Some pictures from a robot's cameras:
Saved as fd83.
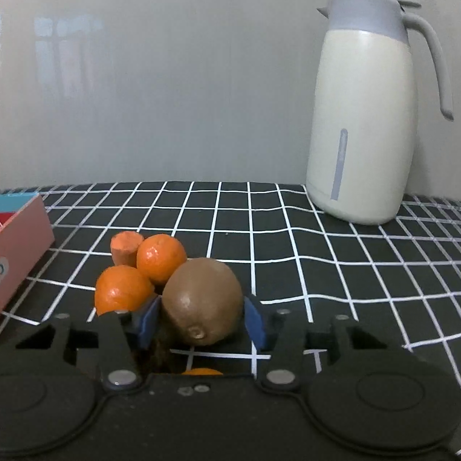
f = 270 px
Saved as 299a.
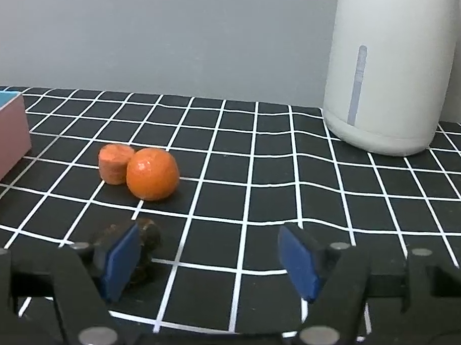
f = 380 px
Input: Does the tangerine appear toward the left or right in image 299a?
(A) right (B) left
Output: (B)
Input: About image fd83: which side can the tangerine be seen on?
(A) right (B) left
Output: (B)
